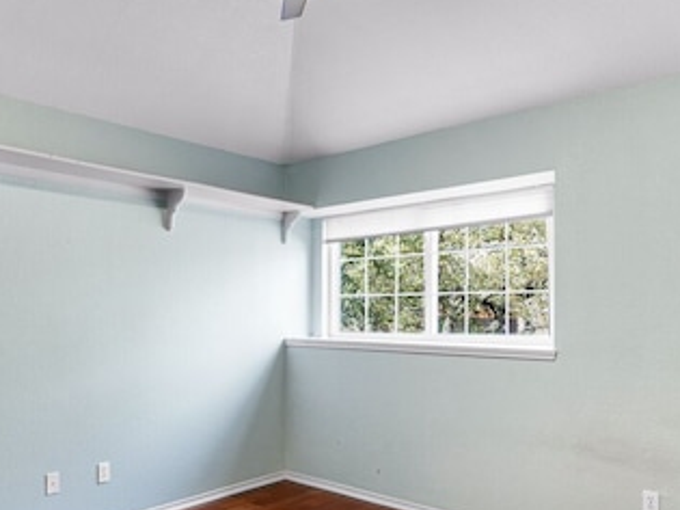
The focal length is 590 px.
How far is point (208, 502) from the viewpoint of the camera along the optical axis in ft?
11.7

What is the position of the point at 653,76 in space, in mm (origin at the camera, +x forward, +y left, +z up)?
(3063, -1447, 817)

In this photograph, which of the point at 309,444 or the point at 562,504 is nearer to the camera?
the point at 562,504

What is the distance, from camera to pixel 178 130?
3.61 metres

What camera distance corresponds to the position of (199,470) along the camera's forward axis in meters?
3.59

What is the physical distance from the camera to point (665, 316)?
2926mm

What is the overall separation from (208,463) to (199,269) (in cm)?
126

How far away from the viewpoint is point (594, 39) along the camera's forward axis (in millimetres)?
2924

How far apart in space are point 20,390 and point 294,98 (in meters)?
2.31

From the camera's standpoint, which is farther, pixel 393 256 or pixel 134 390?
pixel 393 256

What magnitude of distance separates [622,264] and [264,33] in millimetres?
2169

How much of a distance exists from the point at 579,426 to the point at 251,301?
84.1 inches

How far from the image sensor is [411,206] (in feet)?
13.5

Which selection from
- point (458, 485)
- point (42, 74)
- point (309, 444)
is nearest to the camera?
point (42, 74)

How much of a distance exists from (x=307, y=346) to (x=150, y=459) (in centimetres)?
136

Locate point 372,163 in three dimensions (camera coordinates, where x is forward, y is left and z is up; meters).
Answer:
(4.04, -0.19, 0.59)

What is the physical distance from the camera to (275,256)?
424 cm

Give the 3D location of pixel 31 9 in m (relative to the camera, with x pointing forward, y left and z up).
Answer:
(2.55, 1.36, 1.06)

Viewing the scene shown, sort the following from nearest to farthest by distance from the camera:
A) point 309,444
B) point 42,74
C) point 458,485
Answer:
point 42,74 < point 458,485 < point 309,444

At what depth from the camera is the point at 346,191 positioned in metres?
4.16

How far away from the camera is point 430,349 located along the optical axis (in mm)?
3618

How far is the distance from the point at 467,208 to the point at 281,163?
4.71 feet
